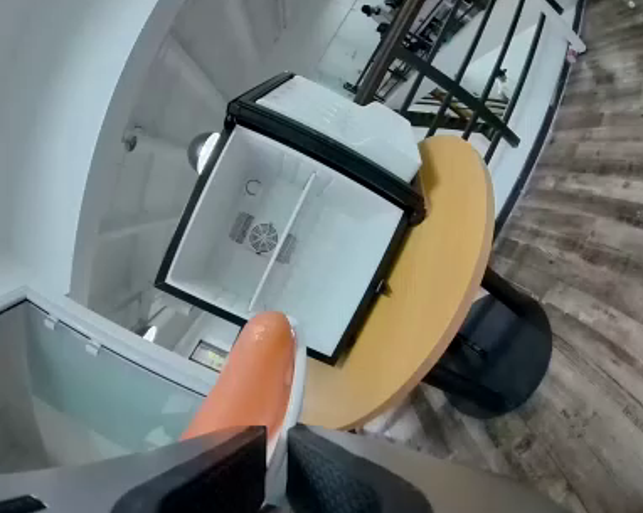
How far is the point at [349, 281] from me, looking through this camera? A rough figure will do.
approximately 68 cm
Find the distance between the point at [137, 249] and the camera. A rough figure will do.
approximately 310 cm
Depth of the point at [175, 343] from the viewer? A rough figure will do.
approximately 334 cm
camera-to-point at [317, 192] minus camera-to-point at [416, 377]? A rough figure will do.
approximately 34 cm
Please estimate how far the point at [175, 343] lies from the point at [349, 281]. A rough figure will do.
approximately 373 cm
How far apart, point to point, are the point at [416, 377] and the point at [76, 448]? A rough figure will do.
approximately 233 cm
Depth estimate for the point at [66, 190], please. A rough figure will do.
approximately 104 cm
